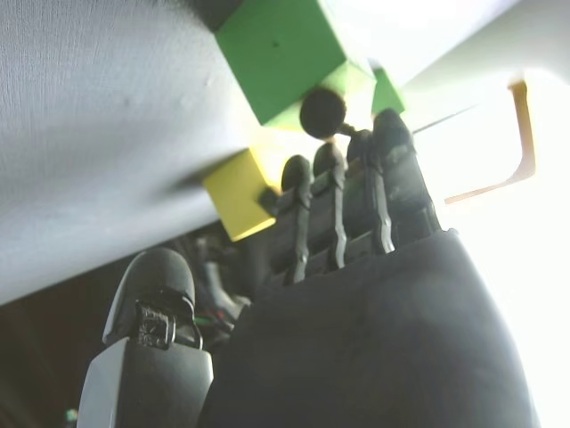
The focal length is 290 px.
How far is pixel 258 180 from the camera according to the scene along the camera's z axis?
1.463 ft

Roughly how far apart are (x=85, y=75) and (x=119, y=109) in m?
0.045

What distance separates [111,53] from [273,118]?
0.293 feet

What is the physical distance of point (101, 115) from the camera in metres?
0.197

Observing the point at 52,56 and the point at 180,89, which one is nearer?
the point at 52,56

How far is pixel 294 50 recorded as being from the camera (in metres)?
0.155

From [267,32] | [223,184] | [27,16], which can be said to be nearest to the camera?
[27,16]

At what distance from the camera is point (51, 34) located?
0.124 m

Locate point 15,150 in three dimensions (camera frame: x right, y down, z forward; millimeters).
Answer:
(-189, -51, 186)

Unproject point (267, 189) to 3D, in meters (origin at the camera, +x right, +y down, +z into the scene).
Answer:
(-0.056, -0.058, 0.443)

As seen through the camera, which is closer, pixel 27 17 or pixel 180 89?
pixel 27 17

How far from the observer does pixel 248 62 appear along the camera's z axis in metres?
0.166

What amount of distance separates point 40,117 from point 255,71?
5.12 inches

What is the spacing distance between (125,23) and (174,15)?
0.96 inches

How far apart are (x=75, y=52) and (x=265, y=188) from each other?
1.018ft

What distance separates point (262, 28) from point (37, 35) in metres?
0.102

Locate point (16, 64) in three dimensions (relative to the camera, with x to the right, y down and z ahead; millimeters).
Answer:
(-132, -74, 129)

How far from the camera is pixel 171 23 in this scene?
0.152 m

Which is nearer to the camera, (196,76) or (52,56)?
(52,56)

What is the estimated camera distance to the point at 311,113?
0.161 m

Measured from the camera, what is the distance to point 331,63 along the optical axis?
149 millimetres

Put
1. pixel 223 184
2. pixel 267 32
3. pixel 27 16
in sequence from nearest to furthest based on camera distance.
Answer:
pixel 27 16 < pixel 267 32 < pixel 223 184

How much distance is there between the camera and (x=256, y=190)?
450mm
